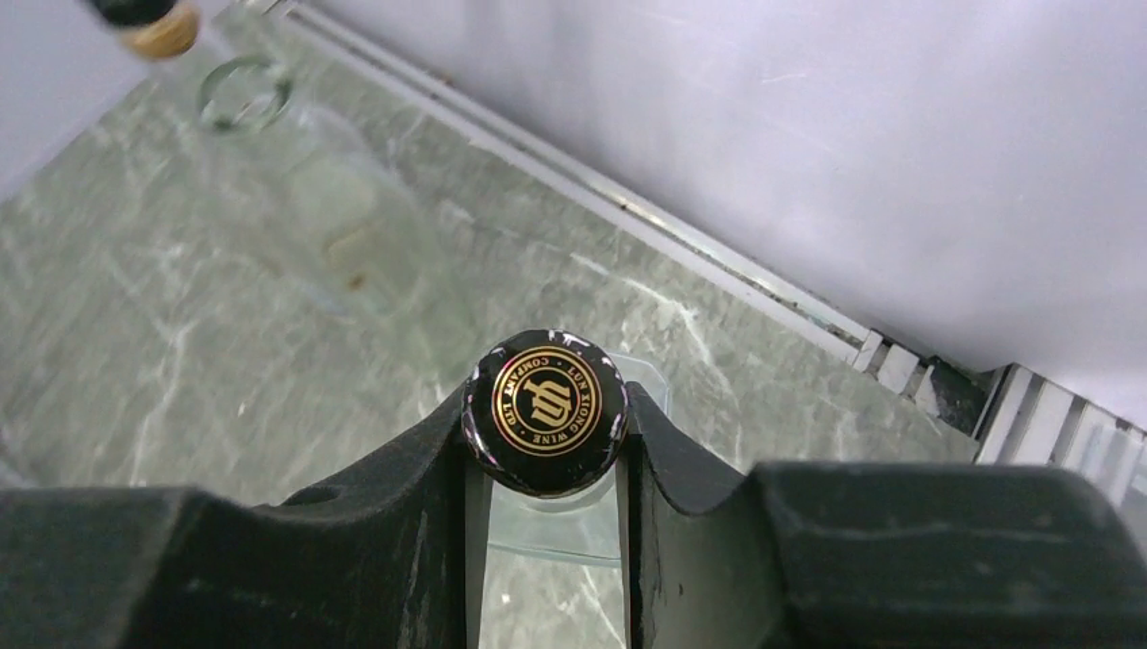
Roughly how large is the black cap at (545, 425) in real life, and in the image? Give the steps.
Actual span: about 3.2 cm
Opposite edges: (545, 330), (545, 496)
Span in the image = 496 - 330 = 166 px
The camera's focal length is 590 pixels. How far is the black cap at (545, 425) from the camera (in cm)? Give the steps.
Depth = focal length * actual span / span in the image = 590 * 3.2 / 166 = 11.4 cm
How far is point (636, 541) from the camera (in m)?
0.109
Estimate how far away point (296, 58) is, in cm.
49.9
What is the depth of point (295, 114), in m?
0.188
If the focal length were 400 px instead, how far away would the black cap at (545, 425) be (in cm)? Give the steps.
Depth = focal length * actual span / span in the image = 400 * 3.2 / 166 = 7.7 cm
